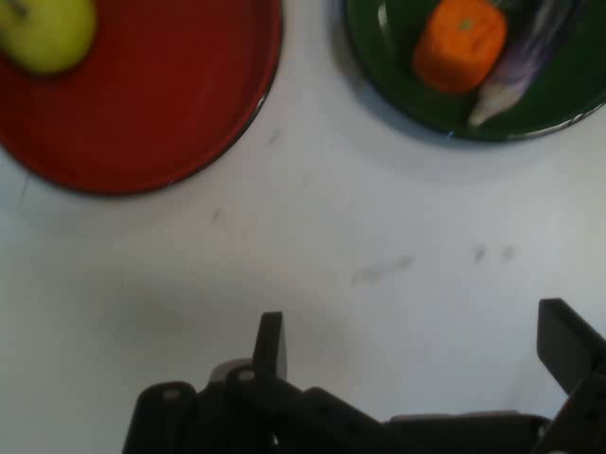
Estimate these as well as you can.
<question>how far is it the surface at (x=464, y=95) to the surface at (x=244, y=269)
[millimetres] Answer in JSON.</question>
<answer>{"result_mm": 210}</answer>
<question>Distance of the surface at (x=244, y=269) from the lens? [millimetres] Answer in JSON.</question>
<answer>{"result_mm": 436}</answer>
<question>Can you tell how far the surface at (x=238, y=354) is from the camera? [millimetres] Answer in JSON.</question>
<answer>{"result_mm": 432}</answer>
